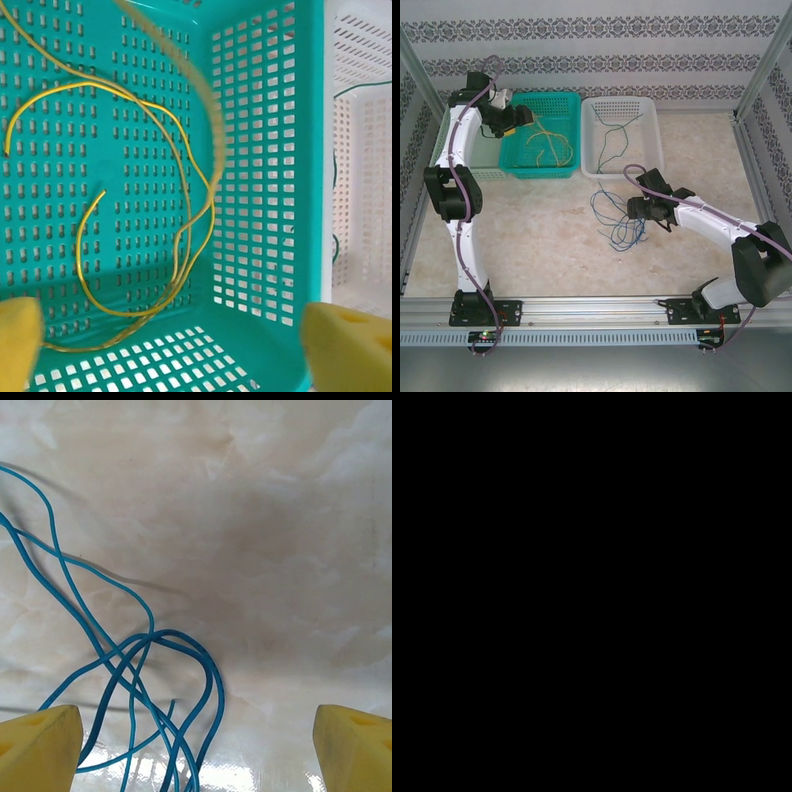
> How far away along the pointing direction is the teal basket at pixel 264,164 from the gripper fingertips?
180mm
